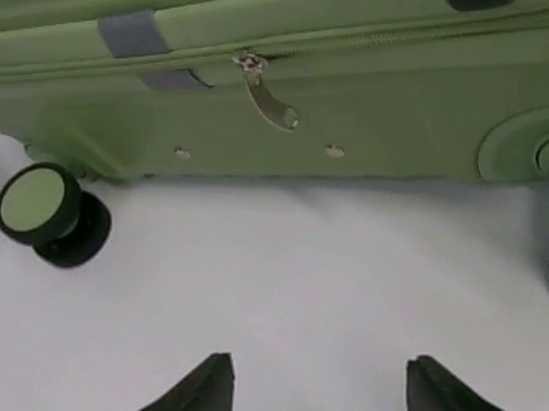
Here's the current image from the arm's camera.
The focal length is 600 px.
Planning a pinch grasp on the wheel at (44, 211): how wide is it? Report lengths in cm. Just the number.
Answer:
4.5
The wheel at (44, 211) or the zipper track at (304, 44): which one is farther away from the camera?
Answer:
wheel
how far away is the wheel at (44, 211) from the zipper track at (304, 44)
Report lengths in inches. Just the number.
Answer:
8.5
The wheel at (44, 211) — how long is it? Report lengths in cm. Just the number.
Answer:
7.0
